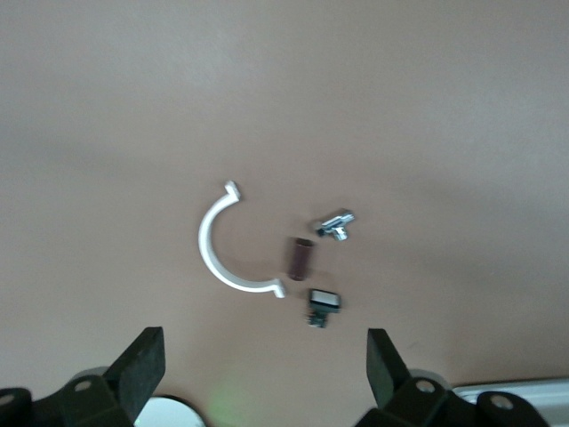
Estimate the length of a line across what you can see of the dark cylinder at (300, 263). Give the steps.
Actual size ≈ 6.5 cm
Opposite edges: (297, 280), (305, 239)
Size in pixels = √((305 − 297)² + (280 − 239)²) = 42 px
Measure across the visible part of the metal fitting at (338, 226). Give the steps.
Actual size ≈ 5.9 cm
Opposite edges: (320, 235), (354, 219)
Size in pixels = √((354 − 320)² + (235 − 219)²) = 38 px
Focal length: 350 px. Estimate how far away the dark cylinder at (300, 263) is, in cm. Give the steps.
Distance = focal length × actual size ÷ size in pixels = 350 × 6.5 ÷ 42 = 54.2 cm
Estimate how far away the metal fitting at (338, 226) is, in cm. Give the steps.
Distance = focal length × actual size ÷ size in pixels = 350 × 5.9 ÷ 38 = 54.3 cm
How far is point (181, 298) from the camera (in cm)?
59.2
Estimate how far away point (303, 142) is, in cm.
50.1
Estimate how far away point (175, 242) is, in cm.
56.1
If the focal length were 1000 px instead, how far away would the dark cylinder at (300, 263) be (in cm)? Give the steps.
Distance = focal length × actual size ÷ size in pixels = 1000 × 6.5 ÷ 42 = 154.8 cm
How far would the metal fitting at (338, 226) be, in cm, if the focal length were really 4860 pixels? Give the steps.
Distance = focal length × actual size ÷ size in pixels = 4860 × 5.9 ÷ 38 = 754.6 cm
